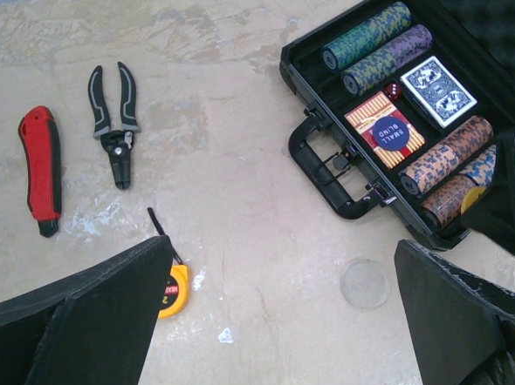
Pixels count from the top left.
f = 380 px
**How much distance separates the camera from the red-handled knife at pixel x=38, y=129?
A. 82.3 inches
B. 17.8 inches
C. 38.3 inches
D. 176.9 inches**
B. 17.8 inches

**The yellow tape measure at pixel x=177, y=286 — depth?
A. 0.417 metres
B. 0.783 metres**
A. 0.417 metres

